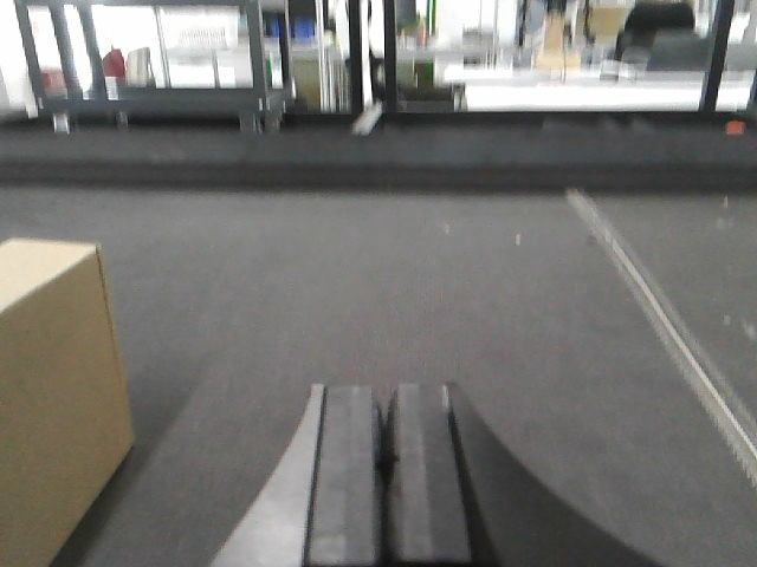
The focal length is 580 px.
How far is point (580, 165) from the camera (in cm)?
94.9
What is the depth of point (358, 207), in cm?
90.8
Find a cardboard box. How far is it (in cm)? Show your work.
Location: (66, 436)
Edge pixels: (66, 243), (66, 538)
Size in pixels = 538 - 243 = 295 px
Physical size ≈ 16.8 cm
Distance from the camera = focal length * physical size / size in pixels = 580 * 16.8 / 295 = 33.0 cm
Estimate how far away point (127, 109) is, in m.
1.748
